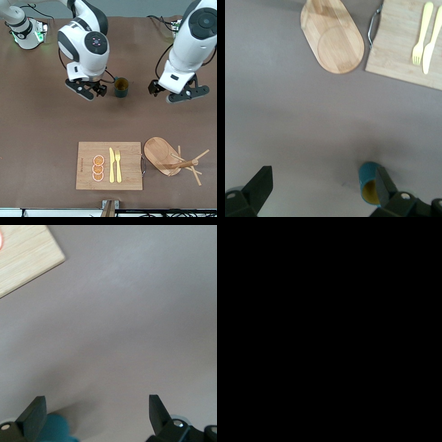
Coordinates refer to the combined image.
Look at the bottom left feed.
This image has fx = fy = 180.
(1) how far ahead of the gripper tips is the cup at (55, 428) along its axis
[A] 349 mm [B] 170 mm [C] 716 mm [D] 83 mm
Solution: B
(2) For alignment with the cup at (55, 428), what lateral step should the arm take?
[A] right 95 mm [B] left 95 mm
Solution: B
